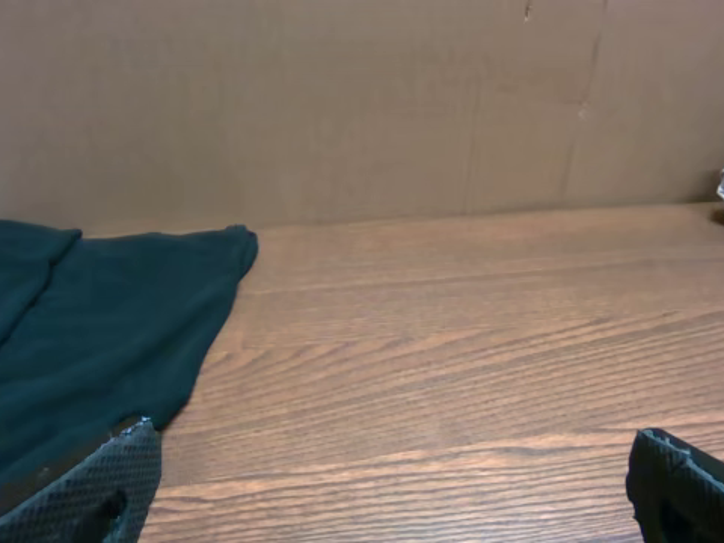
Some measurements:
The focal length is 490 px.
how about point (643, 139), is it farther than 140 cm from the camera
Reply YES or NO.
NO.
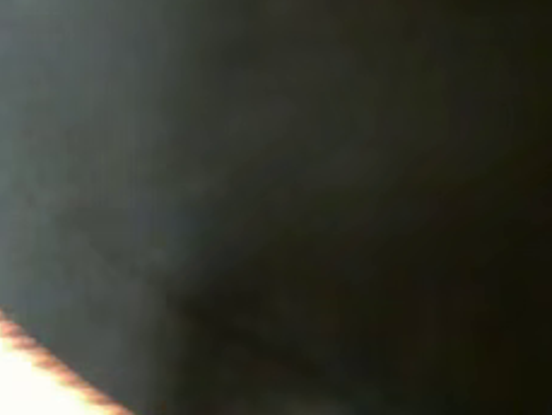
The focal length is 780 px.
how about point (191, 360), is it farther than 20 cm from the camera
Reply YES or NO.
NO.
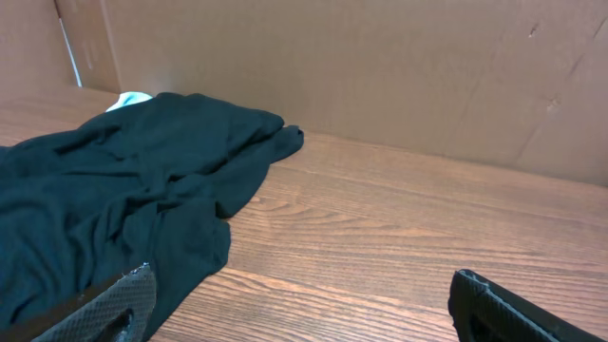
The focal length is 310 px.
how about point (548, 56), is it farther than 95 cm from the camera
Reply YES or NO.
NO.
